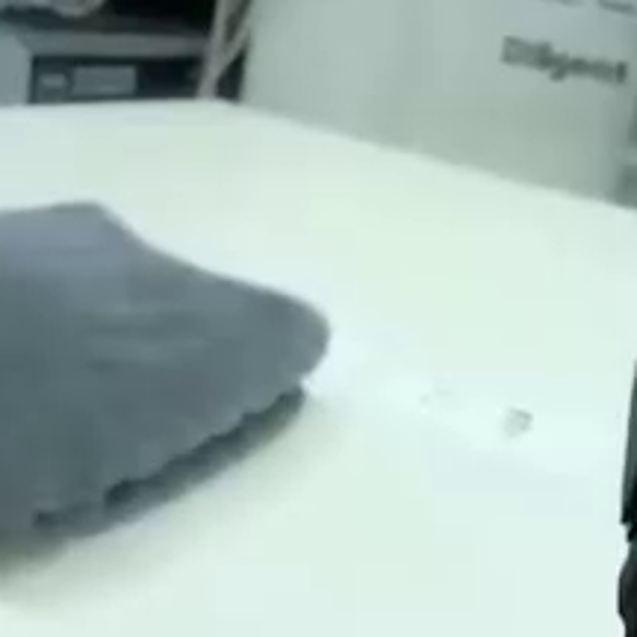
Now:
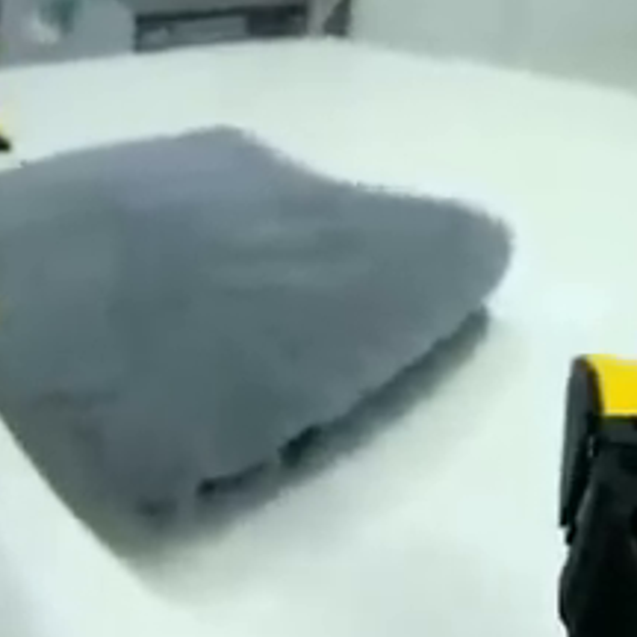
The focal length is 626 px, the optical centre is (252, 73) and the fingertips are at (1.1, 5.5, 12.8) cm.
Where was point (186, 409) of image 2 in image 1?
[34, 455]
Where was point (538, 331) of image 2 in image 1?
[357, 408]
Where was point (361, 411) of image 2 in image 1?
[173, 470]
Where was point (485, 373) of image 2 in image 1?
[292, 447]
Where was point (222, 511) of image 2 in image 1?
[56, 543]
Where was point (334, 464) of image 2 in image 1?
[147, 514]
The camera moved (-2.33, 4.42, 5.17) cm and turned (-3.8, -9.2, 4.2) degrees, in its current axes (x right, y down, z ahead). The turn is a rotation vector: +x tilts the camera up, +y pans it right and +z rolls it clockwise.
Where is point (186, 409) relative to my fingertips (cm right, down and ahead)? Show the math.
Match in image 1: (34, 455)
Lens distortion: too large to triangulate
Depth by eye ≈ 15.2 cm
Right of the camera ≈ -1.8 cm
Down from the camera ≈ 9.1 cm
Offset = (right, down, depth) - fingertips = (-1.8, 9.1, 15.2) - (1.1, 5.5, 12.8) = (-2.9, 3.6, 2.4) cm
Is that point where the fingertips would close? no
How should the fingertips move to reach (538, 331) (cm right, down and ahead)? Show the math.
Match in image 1: (357, 408)
Lens distortion: too large to triangulate
Depth by eye ≈ 23.4 cm
Right of the camera ≈ 12.3 cm
Down from the camera ≈ 11.2 cm
Offset = (right, down, depth) - fingertips = (12.3, 11.2, 23.4) - (1.1, 5.5, 12.8) = (11.2, 5.7, 10.6) cm
Is that point where the fingertips would close? no
